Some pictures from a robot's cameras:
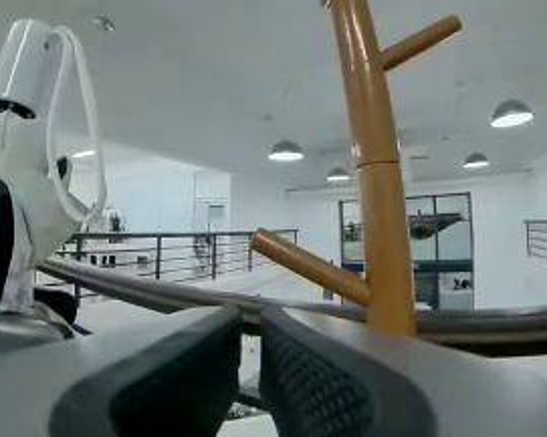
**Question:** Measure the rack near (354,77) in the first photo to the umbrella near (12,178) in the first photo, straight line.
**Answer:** 0.22 metres.

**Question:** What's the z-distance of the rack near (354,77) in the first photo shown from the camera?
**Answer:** 0.20 metres.

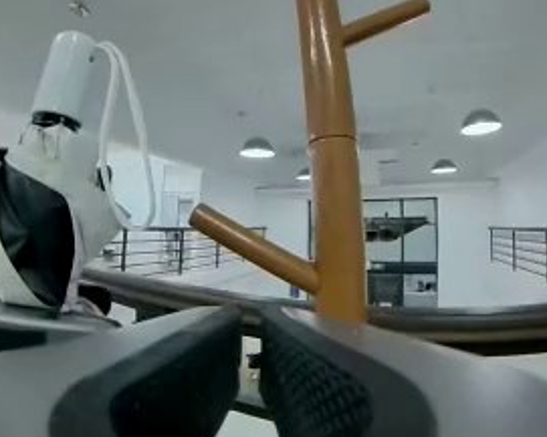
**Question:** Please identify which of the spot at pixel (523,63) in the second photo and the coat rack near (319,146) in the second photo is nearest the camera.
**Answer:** The coat rack near (319,146) in the second photo.

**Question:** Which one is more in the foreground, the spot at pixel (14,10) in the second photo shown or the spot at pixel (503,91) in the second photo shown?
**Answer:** The spot at pixel (14,10) in the second photo shown.

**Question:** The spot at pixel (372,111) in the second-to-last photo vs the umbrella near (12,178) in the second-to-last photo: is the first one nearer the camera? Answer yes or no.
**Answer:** No.

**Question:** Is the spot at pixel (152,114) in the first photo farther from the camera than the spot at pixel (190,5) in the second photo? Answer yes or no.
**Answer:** Yes.

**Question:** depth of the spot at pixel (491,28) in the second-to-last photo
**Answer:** 2.91 metres.

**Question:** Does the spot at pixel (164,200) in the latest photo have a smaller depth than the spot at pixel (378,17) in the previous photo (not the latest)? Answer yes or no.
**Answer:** No.

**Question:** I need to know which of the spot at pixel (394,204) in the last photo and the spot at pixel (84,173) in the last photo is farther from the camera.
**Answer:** The spot at pixel (394,204) in the last photo.

